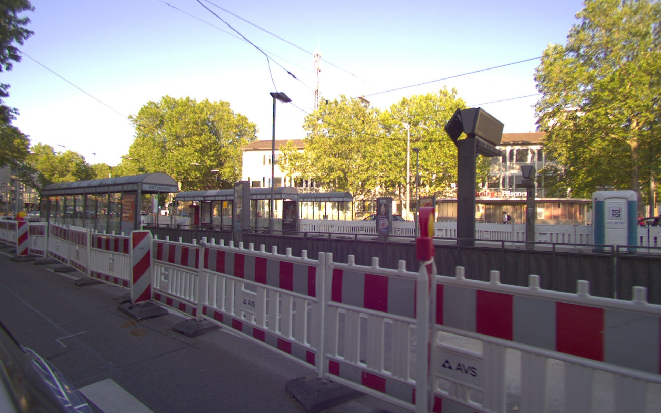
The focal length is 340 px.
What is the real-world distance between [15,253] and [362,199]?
45579mm

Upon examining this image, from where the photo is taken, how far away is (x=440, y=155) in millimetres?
39761

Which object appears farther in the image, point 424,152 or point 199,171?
point 199,171

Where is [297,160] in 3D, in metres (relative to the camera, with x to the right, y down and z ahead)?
(-3.54, -5.55, 44.21)

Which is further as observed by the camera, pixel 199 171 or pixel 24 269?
pixel 199 171

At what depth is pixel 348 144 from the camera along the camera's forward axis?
40846mm

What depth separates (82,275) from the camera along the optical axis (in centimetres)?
791

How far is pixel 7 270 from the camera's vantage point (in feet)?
28.3

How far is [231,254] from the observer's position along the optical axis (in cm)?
1078

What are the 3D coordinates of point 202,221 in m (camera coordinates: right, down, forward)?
(-9.97, 1.24, 27.95)

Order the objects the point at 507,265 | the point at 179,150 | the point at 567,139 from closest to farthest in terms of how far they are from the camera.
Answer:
the point at 507,265
the point at 567,139
the point at 179,150

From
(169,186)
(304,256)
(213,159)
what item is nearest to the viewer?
(304,256)

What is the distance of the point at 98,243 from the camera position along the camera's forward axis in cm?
669

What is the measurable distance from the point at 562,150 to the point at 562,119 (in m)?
2.29

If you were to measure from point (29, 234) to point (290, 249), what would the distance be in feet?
28.7

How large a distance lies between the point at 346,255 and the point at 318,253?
0.73 m

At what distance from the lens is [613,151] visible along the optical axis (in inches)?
1191

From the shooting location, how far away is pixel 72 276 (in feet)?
25.5

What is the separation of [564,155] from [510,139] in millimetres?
24560

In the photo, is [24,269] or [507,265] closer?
[507,265]

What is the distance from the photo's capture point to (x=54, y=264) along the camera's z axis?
31.9 feet

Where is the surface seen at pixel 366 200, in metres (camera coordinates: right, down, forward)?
(6.46, -0.76, 54.38)

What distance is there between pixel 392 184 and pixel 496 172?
16436mm
